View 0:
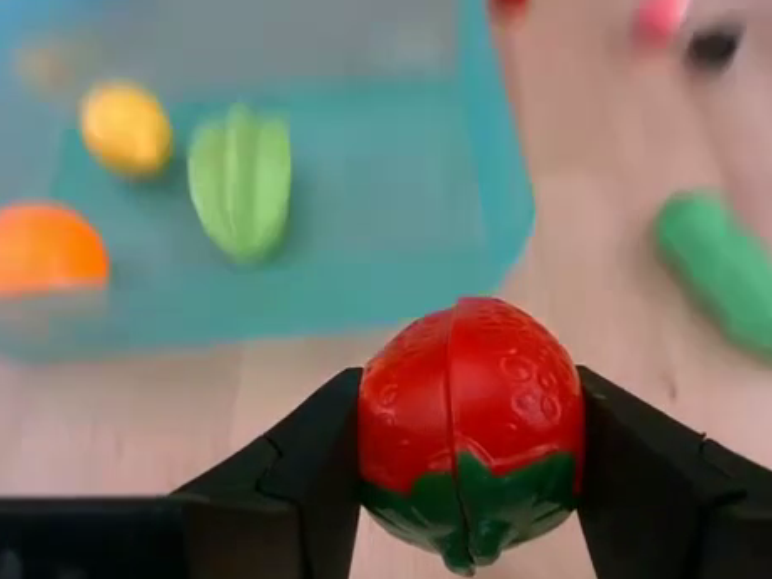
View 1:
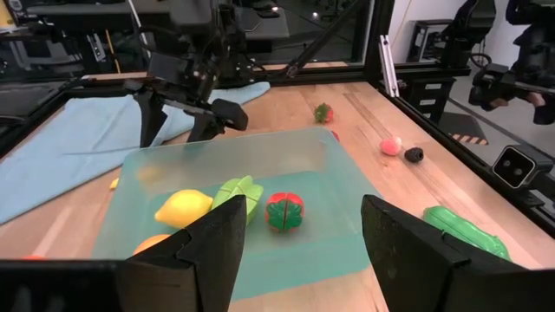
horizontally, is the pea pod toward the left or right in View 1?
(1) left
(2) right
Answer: (2) right
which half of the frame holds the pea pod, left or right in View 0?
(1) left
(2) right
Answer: (1) left
